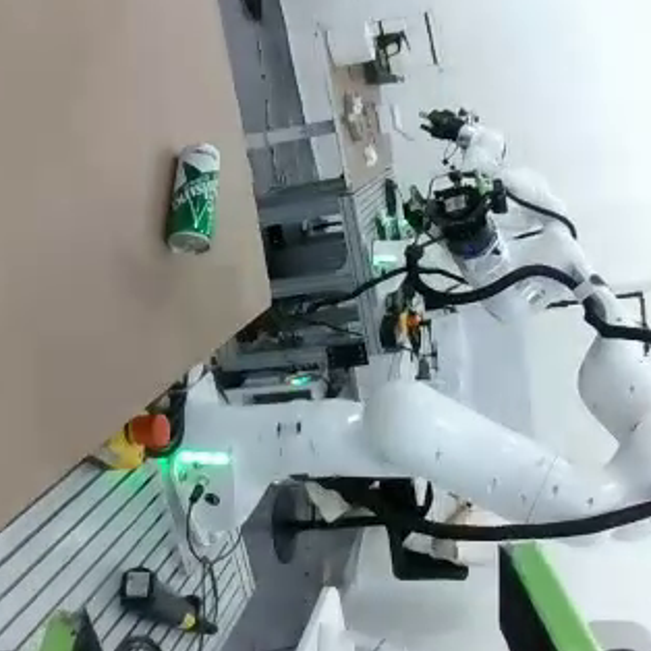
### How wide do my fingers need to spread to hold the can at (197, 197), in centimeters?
5.6

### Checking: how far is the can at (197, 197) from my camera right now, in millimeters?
801

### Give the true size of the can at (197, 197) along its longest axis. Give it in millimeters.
120

